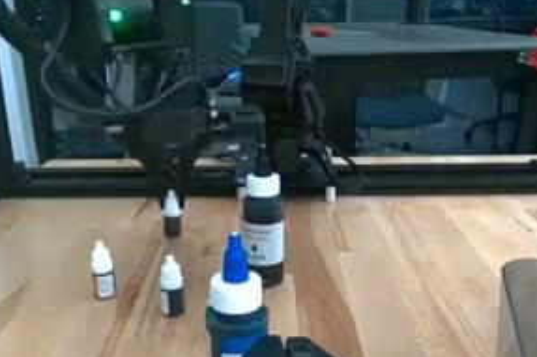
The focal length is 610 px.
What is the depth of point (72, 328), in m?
0.470
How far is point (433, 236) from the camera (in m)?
0.623
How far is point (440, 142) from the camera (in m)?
3.328
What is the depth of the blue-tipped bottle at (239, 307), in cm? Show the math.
True size ≈ 2.9 cm
Edges: (206, 311), (262, 305)
Size in the image = √((262 - 206)² + (311 - 305)²) = 56 px
Depth = focal length · true size / size in the image = 610 · 2.9 / 56 = 31.6 cm
